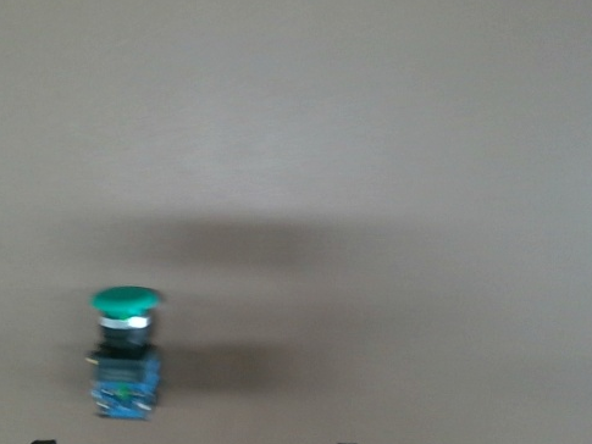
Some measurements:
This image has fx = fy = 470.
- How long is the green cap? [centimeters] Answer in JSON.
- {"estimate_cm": 4}
